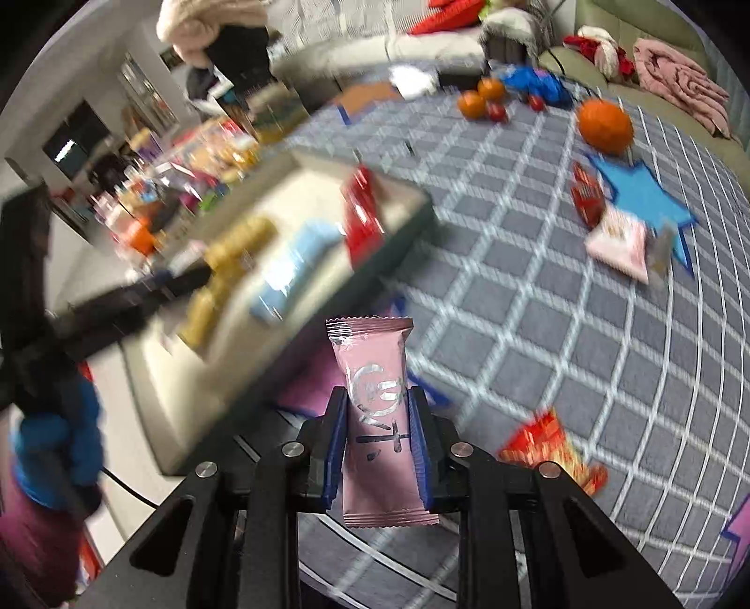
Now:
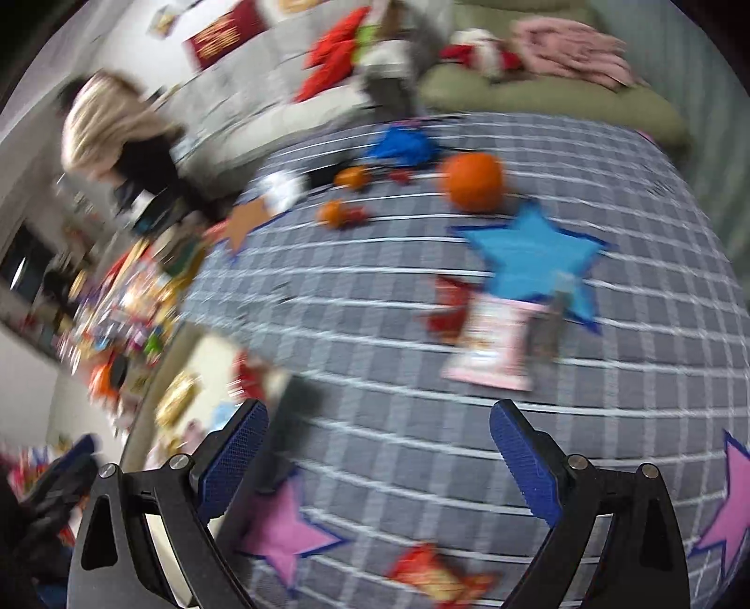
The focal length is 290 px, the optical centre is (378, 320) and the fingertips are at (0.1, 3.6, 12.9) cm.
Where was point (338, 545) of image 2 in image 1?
[435, 409]
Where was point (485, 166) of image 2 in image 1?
[620, 115]
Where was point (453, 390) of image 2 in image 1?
[582, 260]
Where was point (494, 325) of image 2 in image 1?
[622, 223]
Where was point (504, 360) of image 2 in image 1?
[629, 252]
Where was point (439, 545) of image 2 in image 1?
[558, 421]
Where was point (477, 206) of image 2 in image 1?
[604, 144]
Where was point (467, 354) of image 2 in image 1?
[599, 234]
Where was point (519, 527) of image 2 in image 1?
[629, 424]
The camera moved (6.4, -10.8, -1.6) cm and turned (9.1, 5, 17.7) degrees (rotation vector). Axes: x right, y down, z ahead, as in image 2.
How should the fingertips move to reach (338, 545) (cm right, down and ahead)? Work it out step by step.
Match in image 1: (435, 409)
Lens distortion: too large to triangulate
Depth ≈ 17.3 cm
Right of the camera ≈ -3.1 cm
Down from the camera ≈ 17.5 cm
Offset = (right, down, depth) - fingertips = (-3.1, 17.5, 17.3) - (0.1, 3.6, 12.9) = (-3.2, 13.9, 4.4) cm
Between the fingers? no
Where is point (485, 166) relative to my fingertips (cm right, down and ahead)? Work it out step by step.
Match in image 1: (620, 115)
Lens distortion: too large to triangulate
Depth ≈ 23.7 cm
Right of the camera ≈ 10.4 cm
Down from the camera ≈ -14.9 cm
Offset = (right, down, depth) - fingertips = (10.4, -14.9, 23.7) - (0.1, 3.6, 12.9) = (10.3, -18.5, 10.8) cm
Between the fingers? no
